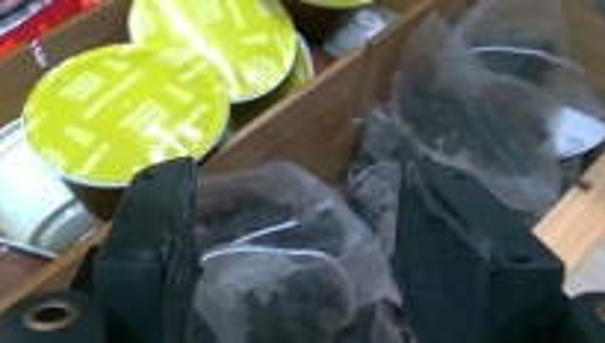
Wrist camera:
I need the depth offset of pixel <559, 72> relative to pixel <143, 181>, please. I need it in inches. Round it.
4

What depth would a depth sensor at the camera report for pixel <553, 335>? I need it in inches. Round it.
3

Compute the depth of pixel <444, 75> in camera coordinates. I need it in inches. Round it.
7

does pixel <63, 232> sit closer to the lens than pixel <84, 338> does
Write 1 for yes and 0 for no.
0

